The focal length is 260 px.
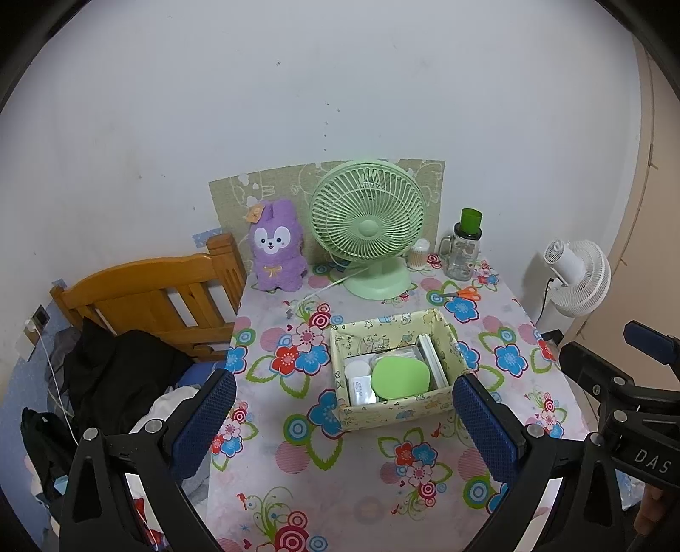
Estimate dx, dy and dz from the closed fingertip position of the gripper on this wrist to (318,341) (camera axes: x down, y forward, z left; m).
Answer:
(0.060, 0.415, 0.050)

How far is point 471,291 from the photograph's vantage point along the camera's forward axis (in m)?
0.628

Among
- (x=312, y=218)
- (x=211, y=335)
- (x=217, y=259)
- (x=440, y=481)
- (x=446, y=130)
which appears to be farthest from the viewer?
(x=211, y=335)

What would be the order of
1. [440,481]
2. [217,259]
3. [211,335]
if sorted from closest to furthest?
[440,481]
[217,259]
[211,335]

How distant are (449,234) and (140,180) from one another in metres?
0.916

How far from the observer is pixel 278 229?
59.8 centimetres

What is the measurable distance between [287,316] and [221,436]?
0.311 m

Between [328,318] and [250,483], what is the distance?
38.8 cm

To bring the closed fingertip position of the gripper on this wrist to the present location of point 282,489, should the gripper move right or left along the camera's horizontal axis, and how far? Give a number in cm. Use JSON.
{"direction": "left", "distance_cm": 9.4}

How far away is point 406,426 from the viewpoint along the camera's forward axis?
15.43 inches

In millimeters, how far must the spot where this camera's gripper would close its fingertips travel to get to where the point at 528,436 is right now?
94

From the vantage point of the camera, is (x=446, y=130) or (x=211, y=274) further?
(x=211, y=274)

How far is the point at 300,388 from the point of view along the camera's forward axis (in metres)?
0.462

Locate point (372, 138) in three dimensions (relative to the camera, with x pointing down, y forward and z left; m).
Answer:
(-0.375, 0.536, -0.072)

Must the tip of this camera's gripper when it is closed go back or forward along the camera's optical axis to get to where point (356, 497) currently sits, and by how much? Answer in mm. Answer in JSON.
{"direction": "forward", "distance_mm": 178}

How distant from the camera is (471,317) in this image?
0.561m

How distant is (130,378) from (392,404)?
2.761 ft

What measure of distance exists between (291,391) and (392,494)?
0.258m

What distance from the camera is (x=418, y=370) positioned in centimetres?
40.0

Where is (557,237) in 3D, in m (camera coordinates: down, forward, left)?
(-0.237, 0.767, -0.864)

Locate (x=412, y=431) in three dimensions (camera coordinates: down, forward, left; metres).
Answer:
(0.226, 0.384, -0.116)

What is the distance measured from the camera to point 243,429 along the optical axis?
399 mm

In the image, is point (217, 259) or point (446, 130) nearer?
point (446, 130)

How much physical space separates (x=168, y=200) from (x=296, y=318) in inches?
18.87

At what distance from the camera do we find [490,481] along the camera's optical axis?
0.957 feet

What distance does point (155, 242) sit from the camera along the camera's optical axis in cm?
62.7

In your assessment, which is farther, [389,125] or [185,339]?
[185,339]
